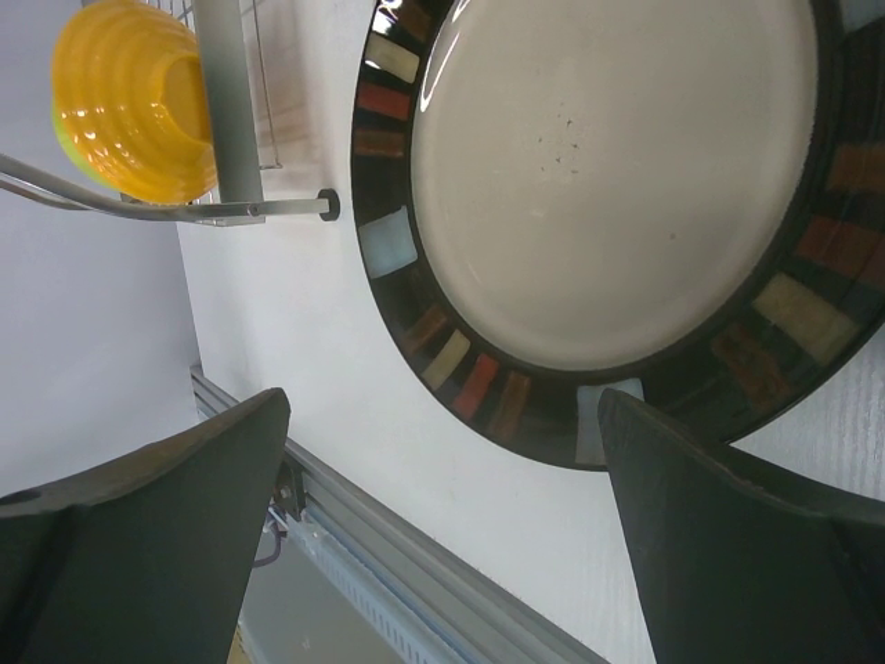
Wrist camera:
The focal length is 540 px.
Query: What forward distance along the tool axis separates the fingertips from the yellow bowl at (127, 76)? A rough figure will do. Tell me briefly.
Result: Still 10 inches.
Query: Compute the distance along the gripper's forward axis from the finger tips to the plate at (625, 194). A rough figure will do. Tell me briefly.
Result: 3 inches more.
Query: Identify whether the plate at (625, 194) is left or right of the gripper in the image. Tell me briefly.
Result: Should be right.
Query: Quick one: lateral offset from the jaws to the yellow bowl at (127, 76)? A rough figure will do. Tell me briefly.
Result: Something like 7 inches left.
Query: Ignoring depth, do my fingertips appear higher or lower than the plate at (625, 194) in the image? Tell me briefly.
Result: The fingertips are lower in the image.
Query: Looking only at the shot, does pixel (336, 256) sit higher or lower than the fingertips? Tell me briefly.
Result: In the shot, pixel (336, 256) appears higher than the fingertips.
